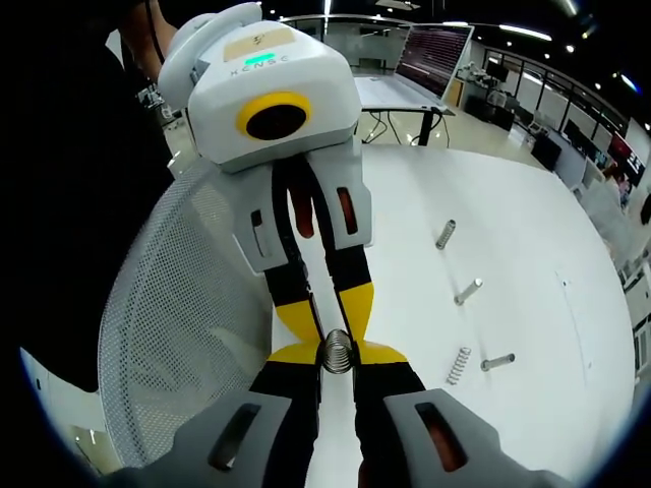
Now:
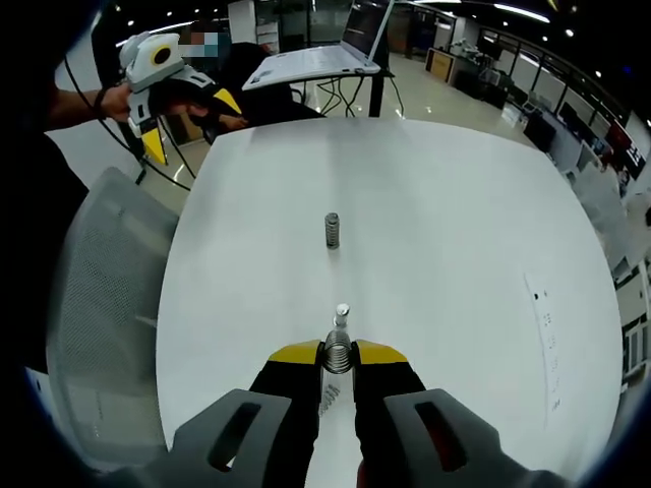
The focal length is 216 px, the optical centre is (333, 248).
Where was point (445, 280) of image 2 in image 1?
[510, 270]
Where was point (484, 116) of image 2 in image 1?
[493, 138]
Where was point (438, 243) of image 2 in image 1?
[501, 246]
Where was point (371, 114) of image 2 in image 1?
[420, 143]
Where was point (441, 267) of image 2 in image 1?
[507, 262]
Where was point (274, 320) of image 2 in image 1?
[411, 303]
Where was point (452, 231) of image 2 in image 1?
[507, 237]
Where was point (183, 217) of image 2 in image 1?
hidden
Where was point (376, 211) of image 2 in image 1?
[460, 222]
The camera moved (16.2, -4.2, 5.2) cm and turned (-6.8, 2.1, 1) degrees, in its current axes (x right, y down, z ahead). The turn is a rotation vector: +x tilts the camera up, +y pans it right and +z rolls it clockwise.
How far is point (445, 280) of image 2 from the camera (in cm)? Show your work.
Match in image 1: (510, 270)
Lens distortion: too large to triangulate
Estimated depth ~ 25.2 cm
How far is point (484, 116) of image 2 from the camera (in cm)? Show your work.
Match in image 1: (493, 138)
Lens distortion: too large to triangulate
Estimated depth ~ 242.9 cm
